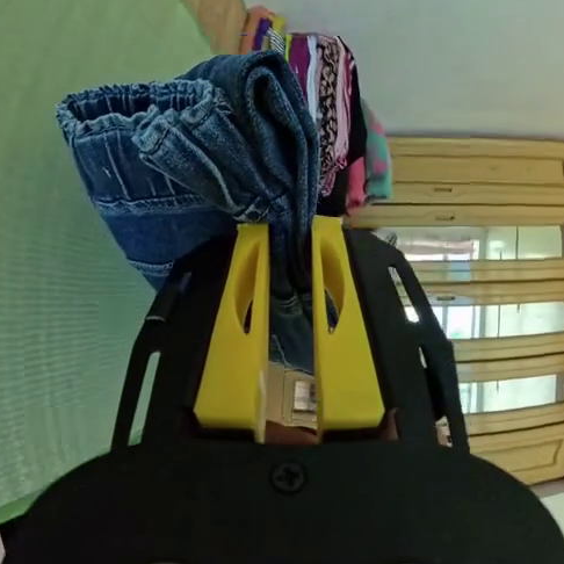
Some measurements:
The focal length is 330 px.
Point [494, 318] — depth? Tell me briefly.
Roughly 2.00 metres.
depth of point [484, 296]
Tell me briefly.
Estimated at 2.02 metres.
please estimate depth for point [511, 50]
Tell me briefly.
Depth: 1.05 metres.
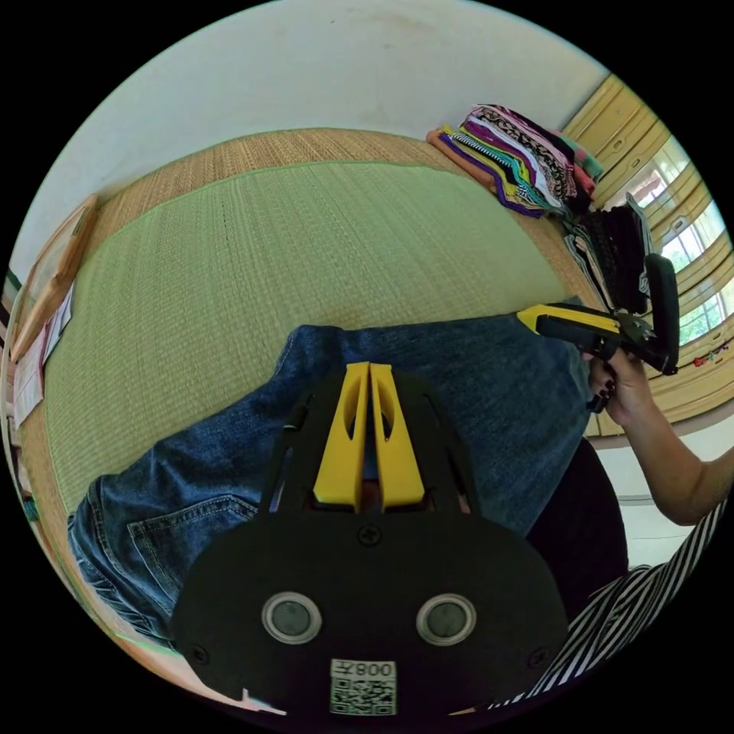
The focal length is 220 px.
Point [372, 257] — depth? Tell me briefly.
Roughly 0.39 metres.
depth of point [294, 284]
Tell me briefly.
Estimated at 0.34 metres.
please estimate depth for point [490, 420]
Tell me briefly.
Depth: 0.33 metres.
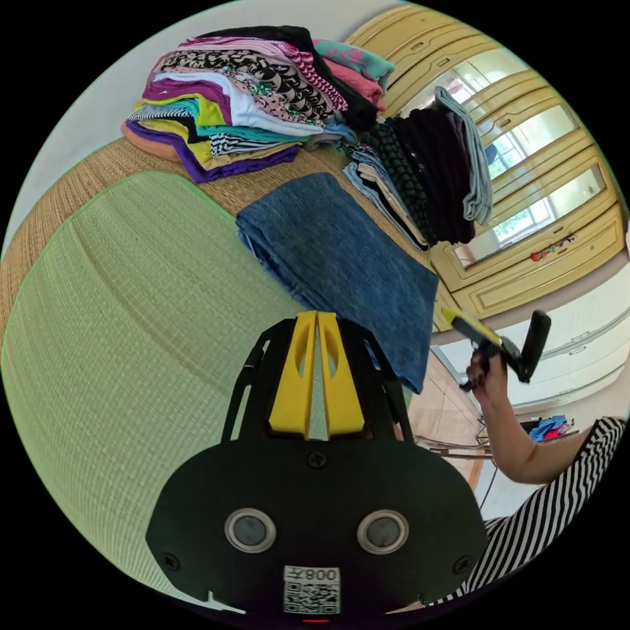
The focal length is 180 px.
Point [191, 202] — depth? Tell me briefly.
Roughly 0.33 metres.
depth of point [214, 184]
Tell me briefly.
Estimated at 0.38 metres.
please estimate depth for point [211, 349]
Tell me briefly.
Depth: 0.29 metres.
